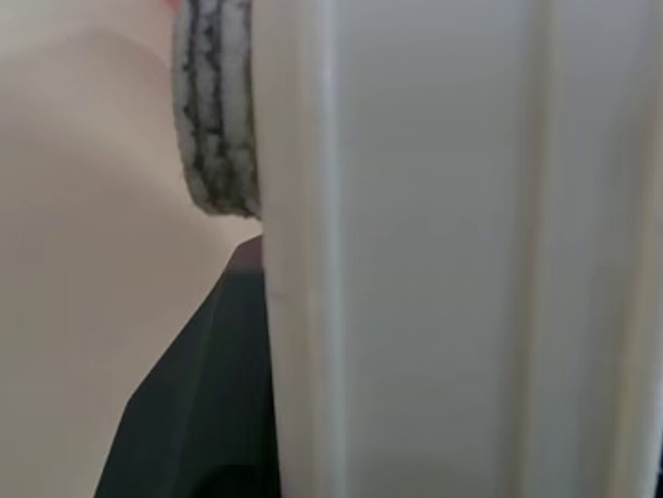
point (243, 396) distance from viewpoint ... 6.7 cm.
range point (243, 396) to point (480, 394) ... 2.1 cm.
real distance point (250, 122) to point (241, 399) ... 2.5 cm.
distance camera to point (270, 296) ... 6.1 cm.
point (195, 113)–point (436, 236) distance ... 2.3 cm.
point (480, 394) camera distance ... 5.9 cm.
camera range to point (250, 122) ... 6.3 cm.
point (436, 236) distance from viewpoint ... 5.8 cm.
